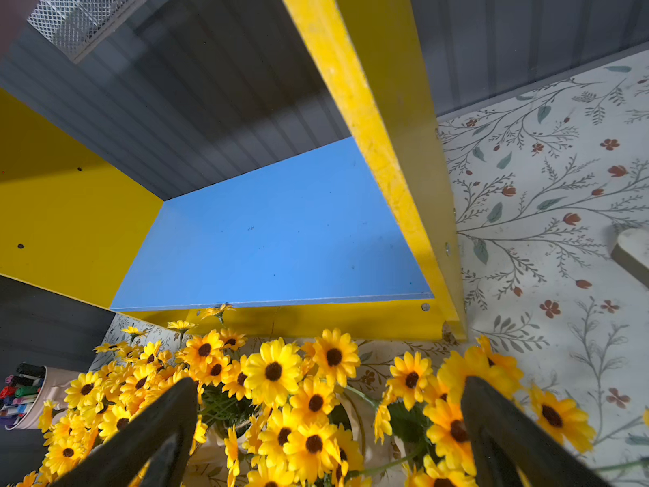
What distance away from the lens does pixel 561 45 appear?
396 millimetres

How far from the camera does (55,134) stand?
41.6 cm

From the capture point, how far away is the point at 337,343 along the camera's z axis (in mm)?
208

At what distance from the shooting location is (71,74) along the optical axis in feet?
1.828

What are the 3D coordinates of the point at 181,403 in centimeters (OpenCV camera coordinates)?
(-4.1, 4.3, 8.1)

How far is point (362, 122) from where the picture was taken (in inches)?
3.72

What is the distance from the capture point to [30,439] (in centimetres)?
59.4

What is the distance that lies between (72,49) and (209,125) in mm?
246

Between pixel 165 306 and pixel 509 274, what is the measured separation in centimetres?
43.2

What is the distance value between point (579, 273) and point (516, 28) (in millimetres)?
345

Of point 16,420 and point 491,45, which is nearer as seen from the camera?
point 491,45

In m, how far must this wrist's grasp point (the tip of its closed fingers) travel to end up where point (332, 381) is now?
0.103

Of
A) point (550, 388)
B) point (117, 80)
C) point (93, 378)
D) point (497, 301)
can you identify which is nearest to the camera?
point (550, 388)

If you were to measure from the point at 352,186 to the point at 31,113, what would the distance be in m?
0.469

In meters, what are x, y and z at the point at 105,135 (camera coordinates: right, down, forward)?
(-0.530, -0.244, 0.676)

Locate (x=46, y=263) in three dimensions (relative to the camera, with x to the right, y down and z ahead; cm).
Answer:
(-38.3, 2.6, 39.0)

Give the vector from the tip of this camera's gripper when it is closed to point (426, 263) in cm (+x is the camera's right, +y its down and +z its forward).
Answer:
(5.9, -3.7, 7.2)

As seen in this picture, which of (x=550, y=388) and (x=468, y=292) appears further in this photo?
(x=468, y=292)

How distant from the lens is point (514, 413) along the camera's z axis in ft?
0.242

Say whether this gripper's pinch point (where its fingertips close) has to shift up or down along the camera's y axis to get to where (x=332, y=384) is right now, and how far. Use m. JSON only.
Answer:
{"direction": "down", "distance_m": 0.042}

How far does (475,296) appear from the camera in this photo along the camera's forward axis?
0.319m

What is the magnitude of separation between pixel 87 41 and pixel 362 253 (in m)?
0.451

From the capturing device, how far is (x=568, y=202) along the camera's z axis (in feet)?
1.028

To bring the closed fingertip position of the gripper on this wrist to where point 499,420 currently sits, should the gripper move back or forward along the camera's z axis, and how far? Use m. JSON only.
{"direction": "back", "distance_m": 0.020}

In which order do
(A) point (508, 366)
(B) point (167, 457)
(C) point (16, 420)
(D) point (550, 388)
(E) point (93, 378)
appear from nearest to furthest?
(B) point (167, 457)
(A) point (508, 366)
(D) point (550, 388)
(E) point (93, 378)
(C) point (16, 420)

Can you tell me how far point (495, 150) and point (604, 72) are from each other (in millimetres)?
171
